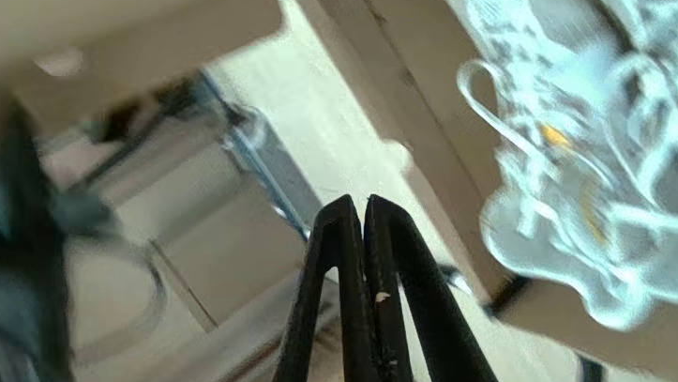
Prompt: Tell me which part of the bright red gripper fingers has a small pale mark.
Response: The gripper fingers are black, not red.

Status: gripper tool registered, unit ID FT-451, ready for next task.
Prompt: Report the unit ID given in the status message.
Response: FT-451

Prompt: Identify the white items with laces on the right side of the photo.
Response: A pair of shoes

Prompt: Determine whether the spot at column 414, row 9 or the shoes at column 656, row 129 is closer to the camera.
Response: the shoes at column 656, row 129

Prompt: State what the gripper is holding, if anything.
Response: The gripper isn't holding anything.

